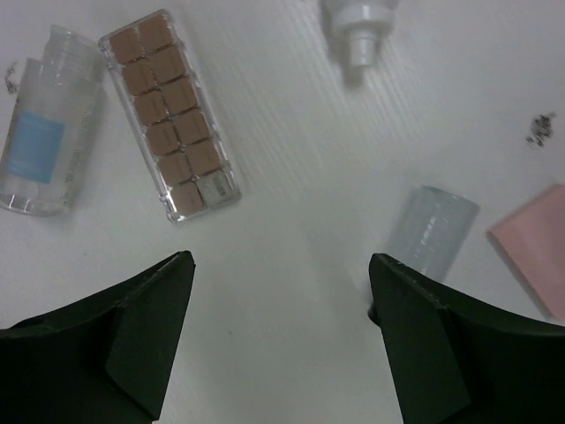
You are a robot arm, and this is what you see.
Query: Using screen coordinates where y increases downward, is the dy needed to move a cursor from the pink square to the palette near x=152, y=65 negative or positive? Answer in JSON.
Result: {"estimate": "negative"}
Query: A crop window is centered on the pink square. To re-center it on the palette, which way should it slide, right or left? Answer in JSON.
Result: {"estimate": "left"}
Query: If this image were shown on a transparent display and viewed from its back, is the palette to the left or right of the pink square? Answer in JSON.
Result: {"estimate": "right"}
